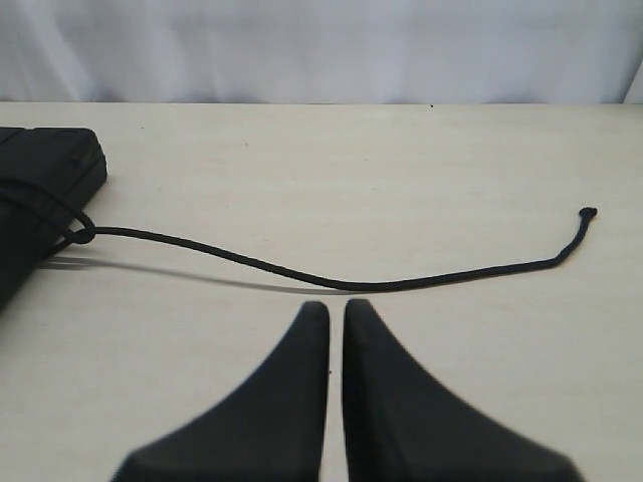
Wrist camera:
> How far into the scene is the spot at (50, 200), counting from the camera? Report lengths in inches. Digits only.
16.7
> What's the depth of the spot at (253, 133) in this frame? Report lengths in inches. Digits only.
25.4
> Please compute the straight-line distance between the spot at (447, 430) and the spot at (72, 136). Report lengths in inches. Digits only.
20.4
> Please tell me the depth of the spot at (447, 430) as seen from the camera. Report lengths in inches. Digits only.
2.5
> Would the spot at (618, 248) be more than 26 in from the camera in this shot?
No
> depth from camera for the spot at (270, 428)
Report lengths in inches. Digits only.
2.5
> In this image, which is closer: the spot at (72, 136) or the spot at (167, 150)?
spot at (72, 136)
